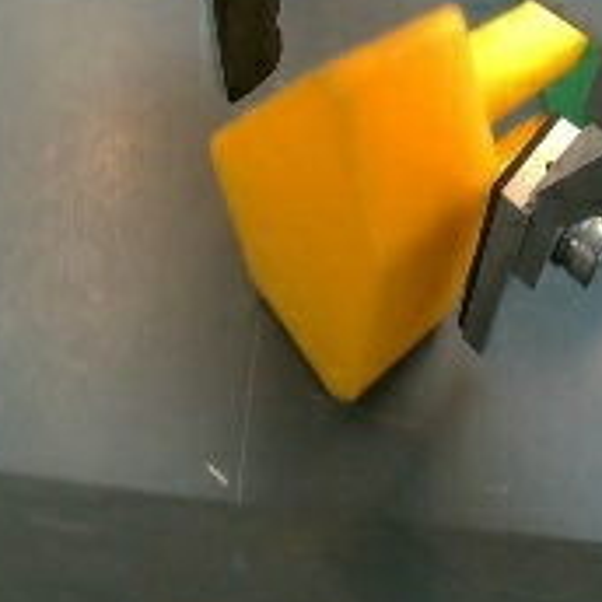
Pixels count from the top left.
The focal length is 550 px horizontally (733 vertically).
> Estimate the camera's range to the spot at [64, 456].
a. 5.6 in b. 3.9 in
a. 5.6 in
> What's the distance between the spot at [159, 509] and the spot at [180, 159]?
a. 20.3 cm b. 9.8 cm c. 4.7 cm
b. 9.8 cm
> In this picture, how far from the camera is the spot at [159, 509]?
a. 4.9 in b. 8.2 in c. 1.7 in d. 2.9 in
a. 4.9 in
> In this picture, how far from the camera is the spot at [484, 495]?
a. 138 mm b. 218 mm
a. 138 mm
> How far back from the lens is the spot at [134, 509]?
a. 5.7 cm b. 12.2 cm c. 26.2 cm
b. 12.2 cm
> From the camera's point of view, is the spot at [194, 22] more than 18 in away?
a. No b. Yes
a. No
